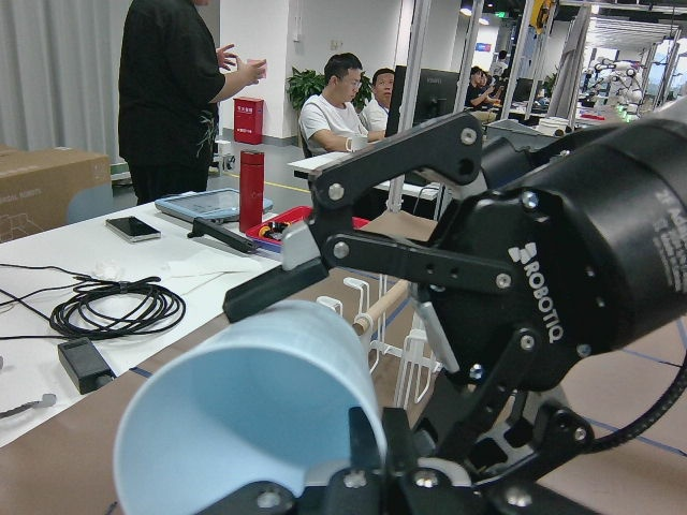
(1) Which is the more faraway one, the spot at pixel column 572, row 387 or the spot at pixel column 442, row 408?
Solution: spot at pixel column 572, row 387
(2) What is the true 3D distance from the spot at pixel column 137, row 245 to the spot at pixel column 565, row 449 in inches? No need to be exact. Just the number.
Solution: 47
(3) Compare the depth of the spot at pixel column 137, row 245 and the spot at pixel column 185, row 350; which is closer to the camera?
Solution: spot at pixel column 185, row 350
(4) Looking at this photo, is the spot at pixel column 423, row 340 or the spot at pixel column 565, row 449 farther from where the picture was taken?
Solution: spot at pixel column 423, row 340
